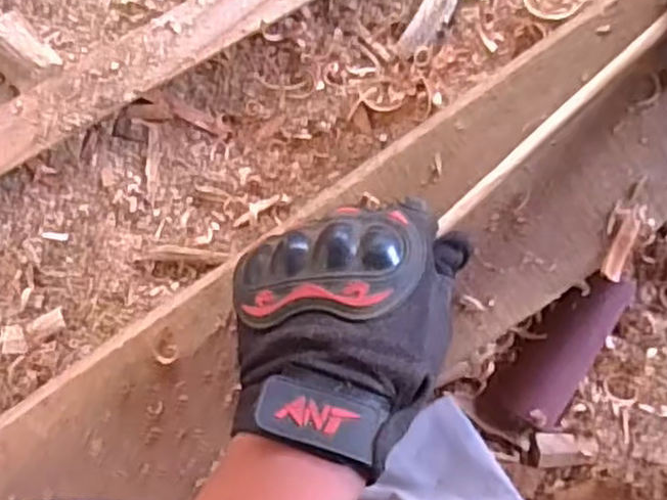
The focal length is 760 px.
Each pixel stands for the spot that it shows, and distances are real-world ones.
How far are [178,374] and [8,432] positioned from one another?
0.10m

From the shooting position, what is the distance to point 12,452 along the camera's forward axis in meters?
0.42

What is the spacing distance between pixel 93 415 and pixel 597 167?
1.031 ft

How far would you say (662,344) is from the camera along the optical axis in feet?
1.63

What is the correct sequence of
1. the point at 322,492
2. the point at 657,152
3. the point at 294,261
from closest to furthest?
the point at 322,492 < the point at 294,261 < the point at 657,152

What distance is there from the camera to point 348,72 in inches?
19.18

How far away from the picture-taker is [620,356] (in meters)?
0.50

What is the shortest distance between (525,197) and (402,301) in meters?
0.14

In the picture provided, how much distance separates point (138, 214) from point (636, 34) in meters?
0.31

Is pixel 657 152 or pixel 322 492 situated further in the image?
pixel 657 152

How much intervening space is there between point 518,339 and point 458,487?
9.7 centimetres

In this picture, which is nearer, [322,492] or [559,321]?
[322,492]

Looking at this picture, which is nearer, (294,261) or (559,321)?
(294,261)

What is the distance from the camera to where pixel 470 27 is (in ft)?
1.60

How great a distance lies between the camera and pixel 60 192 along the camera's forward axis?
48.1 centimetres

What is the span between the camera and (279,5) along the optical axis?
0.47 metres

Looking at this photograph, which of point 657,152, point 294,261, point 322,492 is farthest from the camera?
point 657,152

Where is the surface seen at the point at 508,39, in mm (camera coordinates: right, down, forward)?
(111, -134, 485)

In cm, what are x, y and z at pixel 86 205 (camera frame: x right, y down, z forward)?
(-16.0, -2.9, 48.3)

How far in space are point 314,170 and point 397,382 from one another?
208mm

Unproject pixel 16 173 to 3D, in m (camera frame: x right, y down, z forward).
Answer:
(-0.201, -0.049, 0.474)

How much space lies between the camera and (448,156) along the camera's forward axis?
0.42 meters

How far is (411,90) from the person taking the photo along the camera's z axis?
488mm
